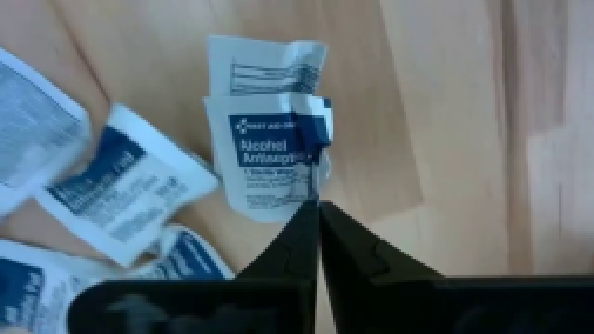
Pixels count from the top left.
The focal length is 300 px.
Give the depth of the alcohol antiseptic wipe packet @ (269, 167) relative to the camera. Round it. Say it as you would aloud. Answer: Eleven centimetres
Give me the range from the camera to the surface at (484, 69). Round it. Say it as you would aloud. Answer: Ten centimetres
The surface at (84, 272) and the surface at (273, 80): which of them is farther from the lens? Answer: The surface at (84, 272)
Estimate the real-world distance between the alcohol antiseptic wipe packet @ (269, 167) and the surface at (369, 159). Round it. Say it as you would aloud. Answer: Four centimetres
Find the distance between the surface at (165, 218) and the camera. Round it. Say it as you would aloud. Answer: Eleven centimetres
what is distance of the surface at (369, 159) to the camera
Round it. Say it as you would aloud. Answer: Eleven centimetres
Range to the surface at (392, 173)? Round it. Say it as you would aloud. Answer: Twelve centimetres
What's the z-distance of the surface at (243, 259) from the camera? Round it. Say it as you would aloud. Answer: Thirteen centimetres
